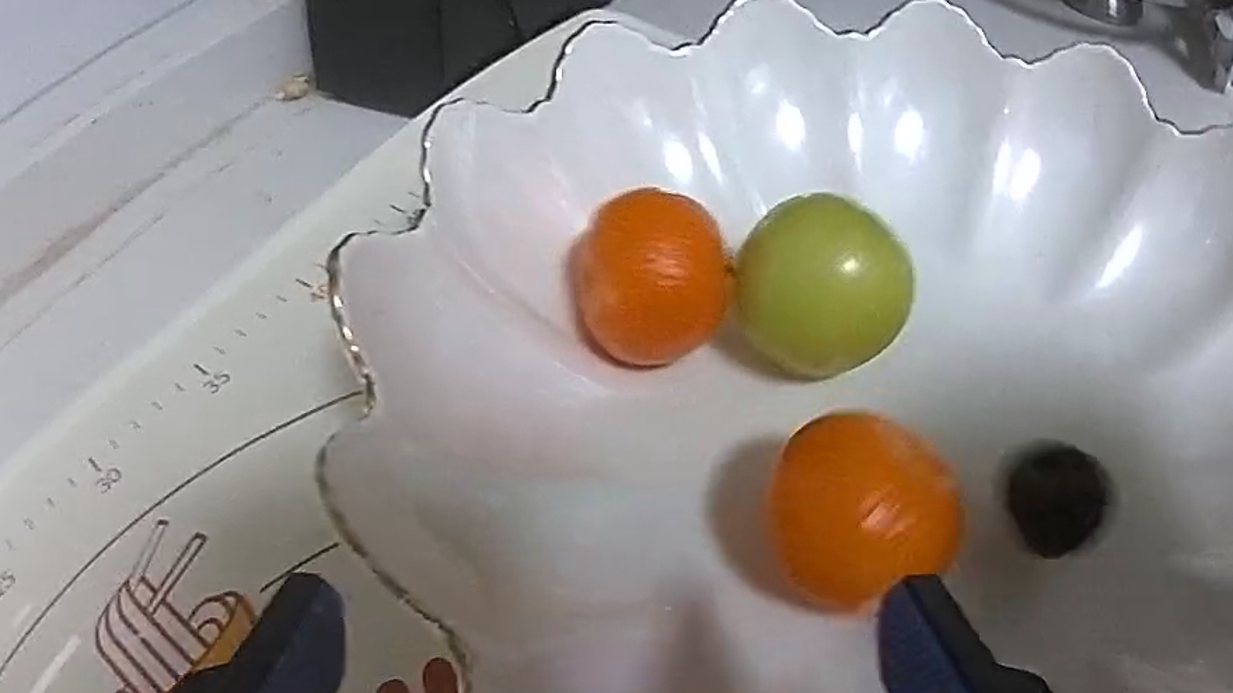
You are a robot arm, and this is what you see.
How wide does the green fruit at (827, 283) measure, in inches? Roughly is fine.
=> approximately 2 in
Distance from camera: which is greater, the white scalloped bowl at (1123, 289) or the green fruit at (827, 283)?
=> the white scalloped bowl
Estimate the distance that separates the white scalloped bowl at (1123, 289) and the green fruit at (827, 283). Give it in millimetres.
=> approximately 119 mm
